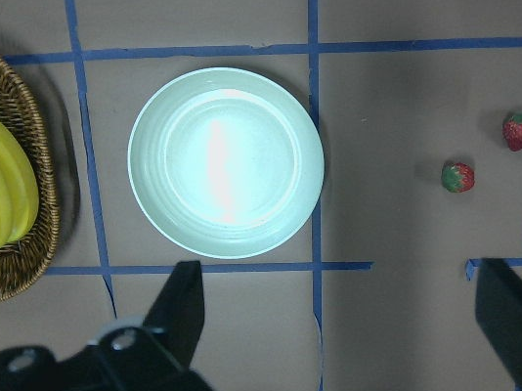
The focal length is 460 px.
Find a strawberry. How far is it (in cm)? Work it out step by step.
Location: (457, 175)
Edges: (442, 177), (473, 177)
Size in the image = 473 - 442 = 31 px
Real size ~ 3.0 cm
Depth = focal length * real size / size in the image = 460 * 3.0 / 31 = 44.5 cm
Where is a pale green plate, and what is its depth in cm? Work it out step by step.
Location: (227, 158)
Edges: (128, 163), (323, 163)
Size in the image = 323 - 128 = 195 px
Real size ~ 19.5 cm
Depth = focal length * real size / size in the image = 460 * 19.5 / 195 = 46.0 cm
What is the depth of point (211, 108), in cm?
45.8
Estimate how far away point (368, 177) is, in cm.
48.3
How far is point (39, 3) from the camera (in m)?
0.443
